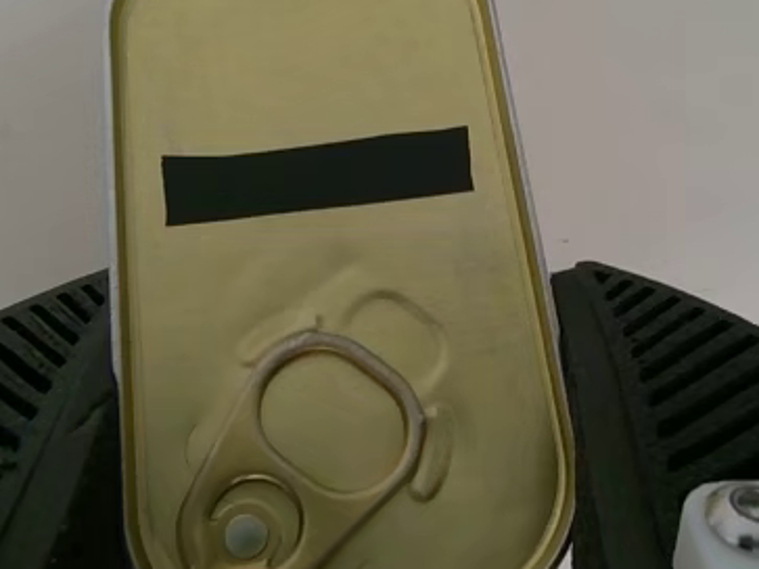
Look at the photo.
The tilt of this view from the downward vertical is 5°.
